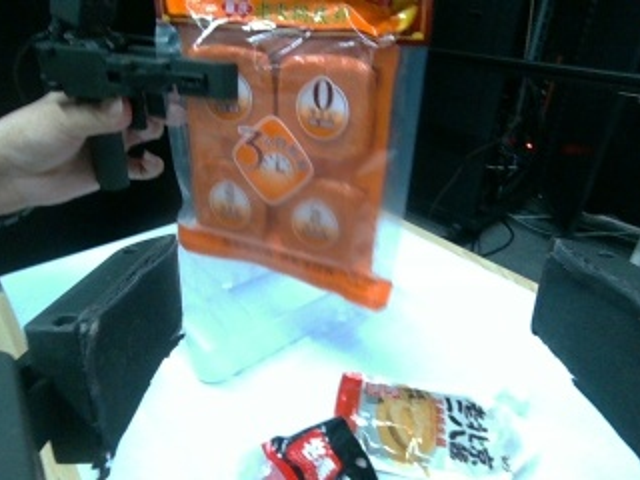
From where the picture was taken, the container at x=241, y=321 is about 0.419 m away.
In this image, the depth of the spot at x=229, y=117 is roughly 0.290 m.
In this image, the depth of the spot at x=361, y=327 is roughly 0.481 m.
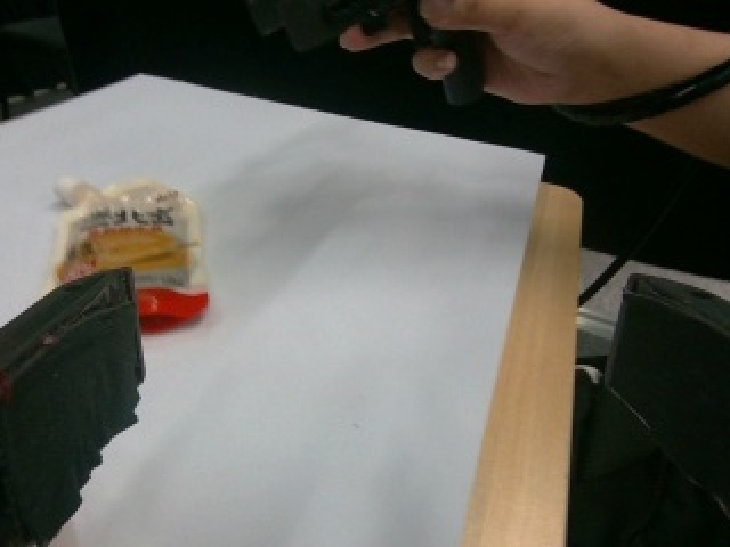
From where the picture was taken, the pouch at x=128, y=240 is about 0.296 m away.
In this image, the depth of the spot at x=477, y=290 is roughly 0.324 m.
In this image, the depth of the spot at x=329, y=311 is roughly 0.292 m.
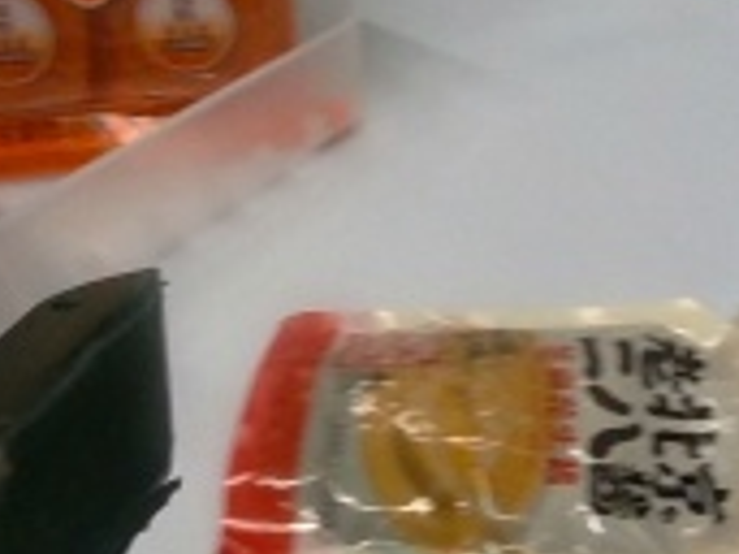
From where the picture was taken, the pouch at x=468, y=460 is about 0.237 m away.
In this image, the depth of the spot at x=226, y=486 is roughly 0.245 m.
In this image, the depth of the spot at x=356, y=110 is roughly 0.376 m.
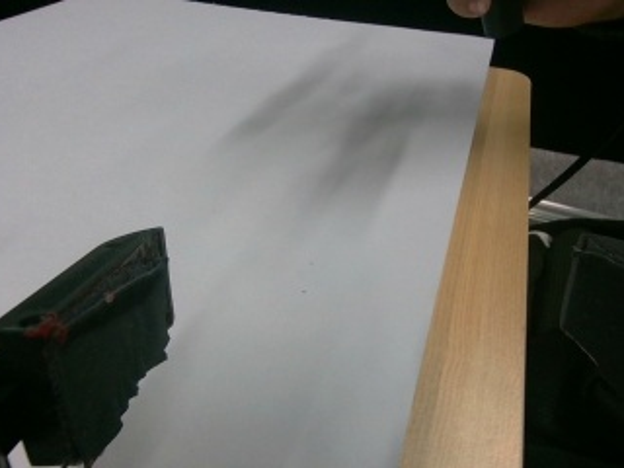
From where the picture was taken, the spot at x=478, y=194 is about 0.274 m away.
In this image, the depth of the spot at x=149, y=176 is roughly 0.253 m.
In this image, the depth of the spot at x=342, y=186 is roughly 0.247 m.
